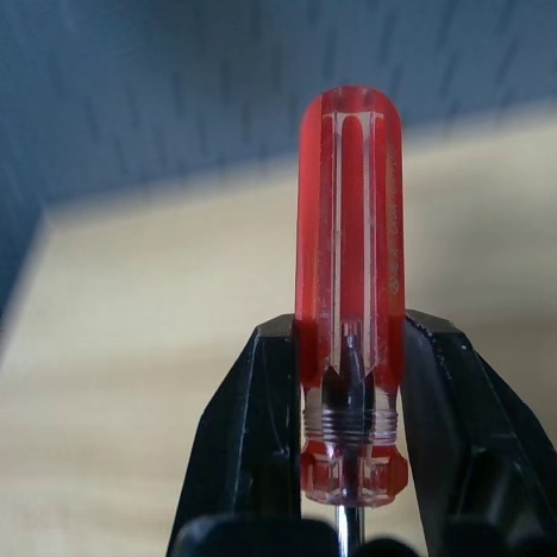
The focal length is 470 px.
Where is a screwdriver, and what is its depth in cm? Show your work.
Location: (350, 270)
Endpoints: (294, 325), (402, 323)
Apparent size = √((402 - 294)² + (325 - 323)²) = 108 px
True size ≈ 2.3 cm
Distance from the camera = focal length × true size / apparent size = 470 × 2.3 / 108 = 10.0 cm
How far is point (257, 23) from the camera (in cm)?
19.4
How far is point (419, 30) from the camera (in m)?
0.193
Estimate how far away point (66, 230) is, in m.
0.303
